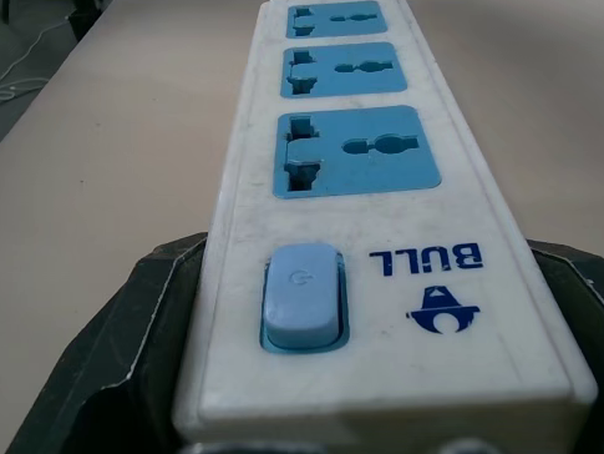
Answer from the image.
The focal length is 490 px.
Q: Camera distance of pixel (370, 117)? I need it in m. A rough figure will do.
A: 0.11 metres
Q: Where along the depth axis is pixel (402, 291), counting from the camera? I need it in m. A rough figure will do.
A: 0.07 metres
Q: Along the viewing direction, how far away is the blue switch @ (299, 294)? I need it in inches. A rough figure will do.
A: 3 inches
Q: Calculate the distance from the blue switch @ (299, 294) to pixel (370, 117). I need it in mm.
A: 57 millimetres
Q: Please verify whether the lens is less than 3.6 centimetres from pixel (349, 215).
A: no
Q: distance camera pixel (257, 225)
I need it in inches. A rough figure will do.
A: 3 inches
